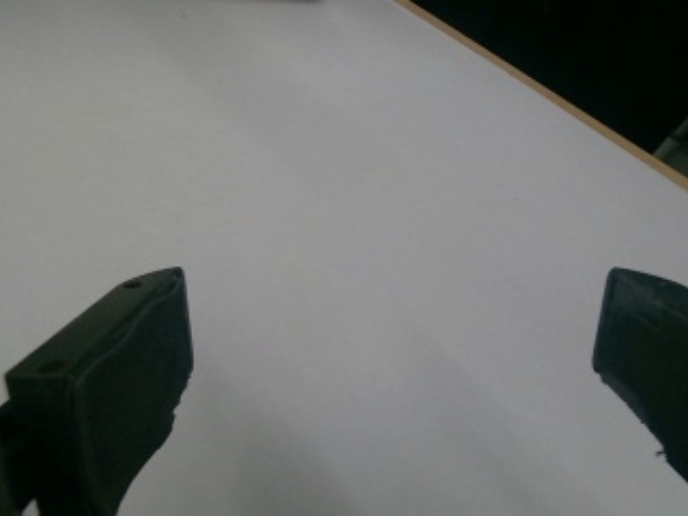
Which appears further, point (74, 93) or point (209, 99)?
point (209, 99)

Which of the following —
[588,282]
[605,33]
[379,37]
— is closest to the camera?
[588,282]

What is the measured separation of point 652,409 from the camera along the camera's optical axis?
7.4 centimetres

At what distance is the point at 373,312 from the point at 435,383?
0.04 m

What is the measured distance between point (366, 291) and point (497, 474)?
0.257 ft

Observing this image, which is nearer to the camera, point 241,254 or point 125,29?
point 241,254

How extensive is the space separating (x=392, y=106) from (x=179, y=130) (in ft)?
0.47

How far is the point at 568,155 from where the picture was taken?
1.107ft

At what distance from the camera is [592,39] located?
4.451ft

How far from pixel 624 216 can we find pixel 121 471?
317mm

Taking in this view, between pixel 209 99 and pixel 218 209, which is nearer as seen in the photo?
pixel 218 209

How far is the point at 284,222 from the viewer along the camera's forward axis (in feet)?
0.65

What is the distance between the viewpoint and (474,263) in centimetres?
21.7

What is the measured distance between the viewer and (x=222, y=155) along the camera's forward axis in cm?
21.9

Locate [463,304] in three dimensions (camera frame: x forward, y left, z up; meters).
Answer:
(0.196, -0.050, -0.019)

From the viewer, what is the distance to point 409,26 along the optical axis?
44.0cm

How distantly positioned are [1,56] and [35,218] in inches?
4.44

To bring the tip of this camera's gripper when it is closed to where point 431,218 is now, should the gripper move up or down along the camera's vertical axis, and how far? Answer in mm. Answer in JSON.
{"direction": "up", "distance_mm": 28}

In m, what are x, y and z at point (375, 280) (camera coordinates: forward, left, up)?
(0.191, -0.013, -0.009)

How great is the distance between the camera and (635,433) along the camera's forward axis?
0.17 m

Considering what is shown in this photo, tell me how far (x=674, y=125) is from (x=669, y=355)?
1660mm

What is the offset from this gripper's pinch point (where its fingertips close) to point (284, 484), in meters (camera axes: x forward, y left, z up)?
(0.014, 0.027, -0.053)

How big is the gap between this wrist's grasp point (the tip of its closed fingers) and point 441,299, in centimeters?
8.8

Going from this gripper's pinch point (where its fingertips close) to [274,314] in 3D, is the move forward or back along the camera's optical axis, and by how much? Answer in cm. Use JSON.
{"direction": "forward", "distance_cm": 5.2}

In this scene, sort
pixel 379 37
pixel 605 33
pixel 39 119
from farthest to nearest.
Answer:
pixel 605 33, pixel 379 37, pixel 39 119

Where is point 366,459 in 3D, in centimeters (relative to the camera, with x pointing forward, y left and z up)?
(13.8, -0.7, -6.0)

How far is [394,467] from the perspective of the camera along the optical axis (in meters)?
0.14
